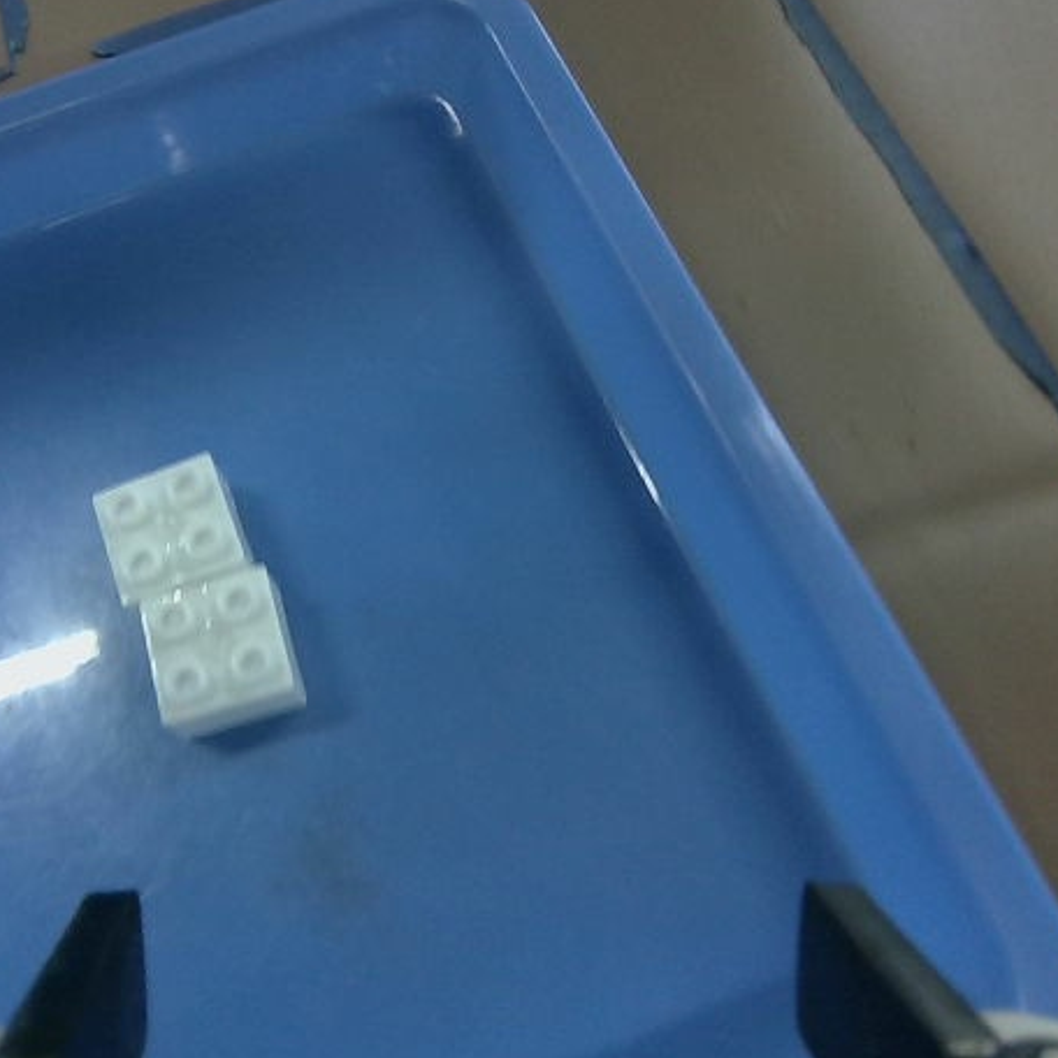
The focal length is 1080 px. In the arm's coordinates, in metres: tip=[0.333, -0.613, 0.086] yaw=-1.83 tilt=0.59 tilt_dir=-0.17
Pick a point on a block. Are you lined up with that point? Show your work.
Block: pixel (223, 662)
Where the gripper would land: (466, 969)
Offset right in the image ≈ -0.054 m
Offset up in the image ≈ 0.066 m
Image right, in the arm's axes = (cos(yaw), sin(yaw)) = (cos(-1.83), sin(-1.83)) = (-0.256, -0.967)
Image up, in the arm's axes = (-sin(yaw), cos(yaw)) = (0.967, -0.256)
Move = offset right · image right + offset up · image up = -0.054 · (-0.256, -0.967) + 0.066 · (0.967, -0.256) = (0.078, 0.035) m
Goal = tip + move = (0.333, -0.613) + (0.078, 0.035) = (0.411, -0.578) m
Length of the move = √(0.078² + 0.035²) = 0.085 m
Lined up (within 0.02 m)? 0.085 ≥ 0.02, so no
